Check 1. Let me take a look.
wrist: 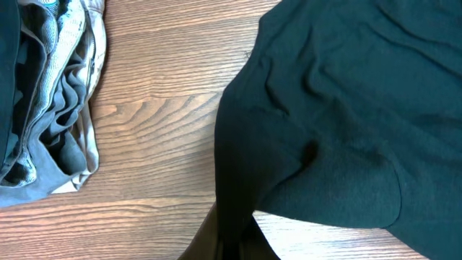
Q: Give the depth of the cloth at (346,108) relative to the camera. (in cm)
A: 27.1
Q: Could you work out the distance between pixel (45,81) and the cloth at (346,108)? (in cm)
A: 32.5
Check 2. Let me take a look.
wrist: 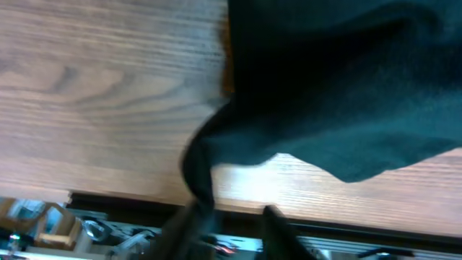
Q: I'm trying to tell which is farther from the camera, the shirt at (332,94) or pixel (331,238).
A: pixel (331,238)
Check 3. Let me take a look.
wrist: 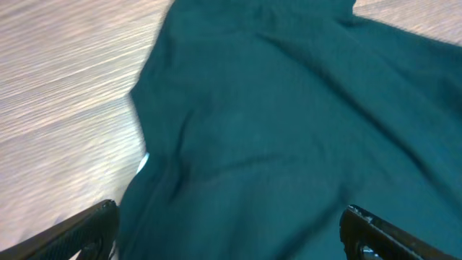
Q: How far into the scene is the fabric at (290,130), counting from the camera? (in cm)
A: 26.7
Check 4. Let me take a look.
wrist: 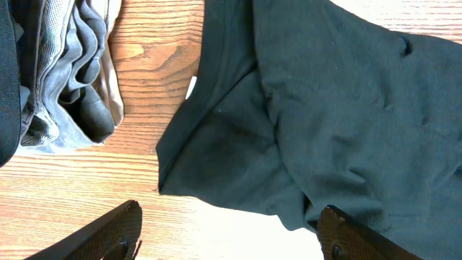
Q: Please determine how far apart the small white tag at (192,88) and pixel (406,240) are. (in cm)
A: 28.5
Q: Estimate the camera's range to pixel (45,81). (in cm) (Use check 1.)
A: 23.4
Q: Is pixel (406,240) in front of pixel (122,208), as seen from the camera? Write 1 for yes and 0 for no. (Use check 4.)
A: 0
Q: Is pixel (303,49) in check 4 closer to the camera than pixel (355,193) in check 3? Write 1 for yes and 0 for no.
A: 1
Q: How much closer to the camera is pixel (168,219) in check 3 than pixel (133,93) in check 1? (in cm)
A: 6.8
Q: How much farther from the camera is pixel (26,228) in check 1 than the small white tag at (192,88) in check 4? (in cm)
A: 5.9
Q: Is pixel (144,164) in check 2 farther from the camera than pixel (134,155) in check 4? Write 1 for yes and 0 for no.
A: 0
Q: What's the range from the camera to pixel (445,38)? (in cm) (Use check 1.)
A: 26.4
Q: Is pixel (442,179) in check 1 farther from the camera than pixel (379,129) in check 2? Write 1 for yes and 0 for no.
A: 1
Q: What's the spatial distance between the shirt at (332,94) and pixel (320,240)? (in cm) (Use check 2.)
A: 24.8
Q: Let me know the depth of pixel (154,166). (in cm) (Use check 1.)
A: 29.4
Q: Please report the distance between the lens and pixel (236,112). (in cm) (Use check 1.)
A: 28.2
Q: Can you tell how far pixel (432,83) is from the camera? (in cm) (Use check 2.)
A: 9.5
